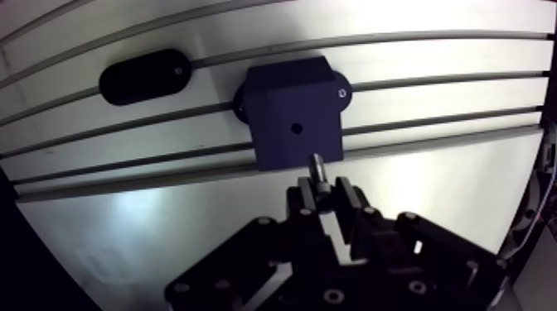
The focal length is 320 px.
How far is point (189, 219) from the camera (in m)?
0.399
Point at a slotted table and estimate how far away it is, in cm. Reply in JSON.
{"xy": [430, 207], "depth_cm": 38.3}
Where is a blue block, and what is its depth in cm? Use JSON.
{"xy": [282, 94], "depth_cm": 23.9}
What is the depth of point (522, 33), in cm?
26.0
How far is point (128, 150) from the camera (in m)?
0.352
